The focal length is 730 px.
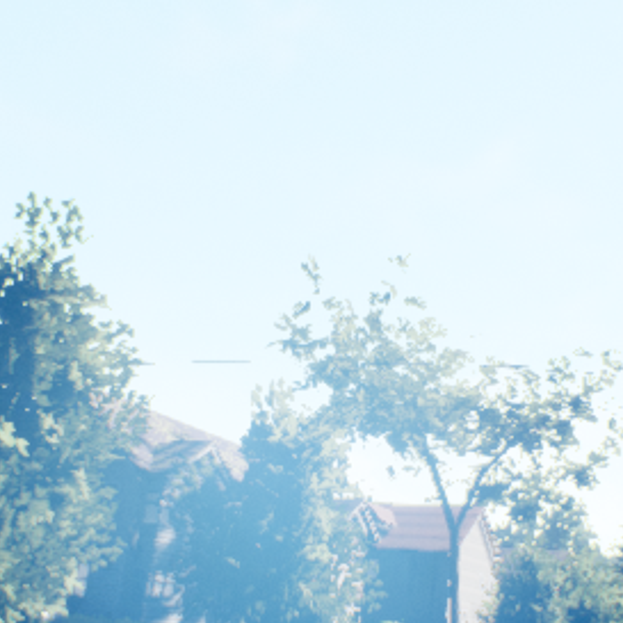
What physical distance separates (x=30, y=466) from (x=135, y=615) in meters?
25.3

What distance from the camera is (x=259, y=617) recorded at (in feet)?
38.8

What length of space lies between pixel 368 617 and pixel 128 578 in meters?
28.2

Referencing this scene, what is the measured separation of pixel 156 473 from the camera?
3280 cm

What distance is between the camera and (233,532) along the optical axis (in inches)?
513

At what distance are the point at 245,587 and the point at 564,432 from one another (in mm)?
29689

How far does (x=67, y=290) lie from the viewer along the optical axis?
985cm

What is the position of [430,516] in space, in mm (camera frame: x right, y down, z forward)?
(9926, 17478, 58334)

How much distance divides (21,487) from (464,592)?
170 ft

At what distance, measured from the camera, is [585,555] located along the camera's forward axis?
32.0m

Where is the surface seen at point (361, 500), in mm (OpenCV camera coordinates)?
(3328, 12664, 46002)

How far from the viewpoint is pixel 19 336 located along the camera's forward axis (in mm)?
9510

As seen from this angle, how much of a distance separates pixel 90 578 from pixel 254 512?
2358cm

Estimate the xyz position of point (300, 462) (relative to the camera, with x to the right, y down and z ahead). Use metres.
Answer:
(-0.19, 3.00, 13.71)

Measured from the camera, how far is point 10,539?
25.7ft

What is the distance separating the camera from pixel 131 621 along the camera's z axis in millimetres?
30156

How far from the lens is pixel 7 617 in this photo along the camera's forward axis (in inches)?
319
